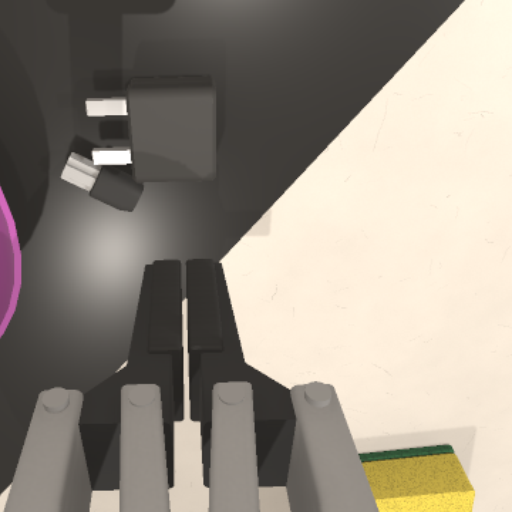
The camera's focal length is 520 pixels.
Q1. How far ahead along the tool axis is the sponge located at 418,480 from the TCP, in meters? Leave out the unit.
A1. 0.091

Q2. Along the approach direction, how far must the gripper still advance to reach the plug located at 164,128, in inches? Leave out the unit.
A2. 3.9

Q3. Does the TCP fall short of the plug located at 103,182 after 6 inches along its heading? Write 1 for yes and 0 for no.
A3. 0

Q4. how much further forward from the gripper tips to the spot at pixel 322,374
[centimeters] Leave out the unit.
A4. 11.8

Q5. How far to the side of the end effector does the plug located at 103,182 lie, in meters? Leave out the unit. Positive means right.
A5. -0.035

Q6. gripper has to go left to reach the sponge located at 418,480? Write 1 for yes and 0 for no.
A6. 0

